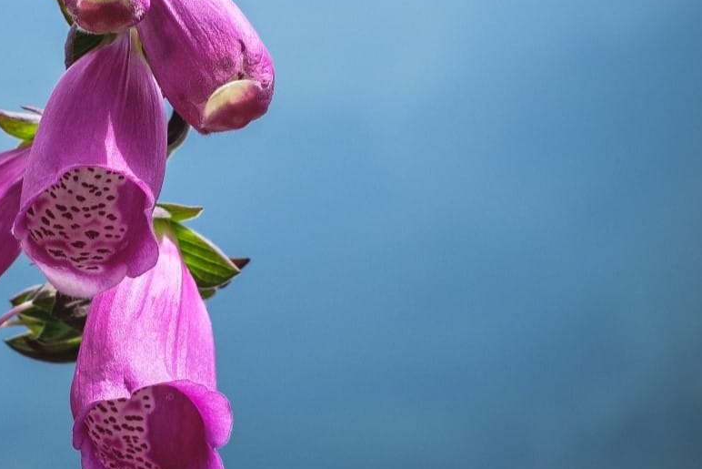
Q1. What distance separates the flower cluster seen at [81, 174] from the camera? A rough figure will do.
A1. 31 centimeters

